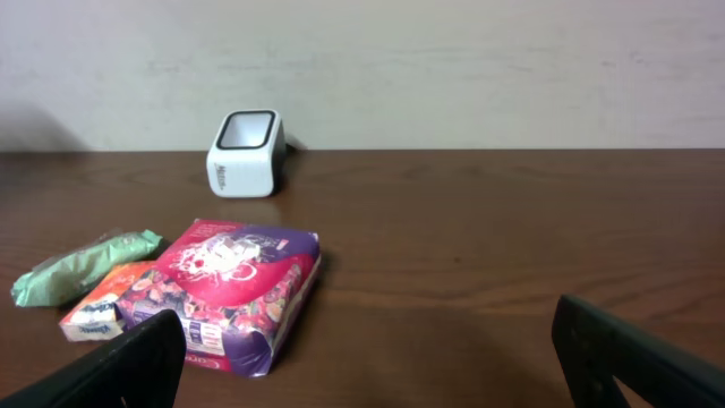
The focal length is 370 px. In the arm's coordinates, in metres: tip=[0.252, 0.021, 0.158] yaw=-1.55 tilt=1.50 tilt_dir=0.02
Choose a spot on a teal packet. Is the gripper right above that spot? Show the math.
Teal packet: at (71, 272)
Where the gripper would land: below the picture
Offset right in the picture ≈ -0.267 m
Offset up in the picture ≈ 0.191 m
Picture right, in the arm's axes = (cos(yaw), sin(yaw)) = (cos(-1.55), sin(-1.55)) = (0.021, -1.000)
Picture up, in the arm's axes = (-sin(yaw), cos(yaw)) = (1.000, 0.021)
Move = offset right × picture right + offset up × picture up = -0.267 × (0.021, -1.000) + 0.191 × (1.000, 0.021) = (0.185, 0.271) m
New position = tip + move = (0.252, 0.021) + (0.185, 0.271) = (0.437, 0.292) m
Length of the move = √(0.185² + 0.271²) = 0.328 m
Lined up (within 0.02 m)? 0.328 ≥ 0.02, so no
